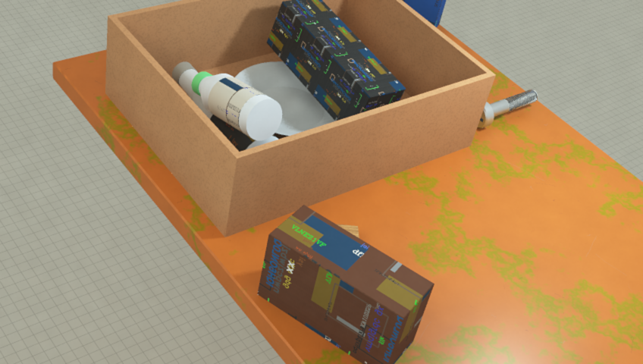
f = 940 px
**Tell which is farther away: the bottle at pixel x=238, y=105 or the box at pixel x=343, y=287.
A: the bottle
B: the box**
A

**Is the surface at x=355, y=23 further away from the camera than the surface at x=86, y=210?
A: Yes
B: No**
B

**Which is nearer in depth, the surface at x=351, y=271 or the surface at x=302, y=83?
A: the surface at x=351, y=271
B: the surface at x=302, y=83**
A

**Say how far the bolt at pixel x=506, y=106 is from the surface at x=434, y=134.
A: 0.17 meters
B: 0.29 meters**
A

**what's the real distance the box at pixel x=343, y=287 to the surface at x=302, y=83
A: 0.20 meters
B: 0.42 meters**
B

**How far is the bolt at pixel x=506, y=106 from where the picture was taken?
A: 10.02 meters
B: 1.35 meters
C: 2.63 meters
D: 5.13 meters**
B

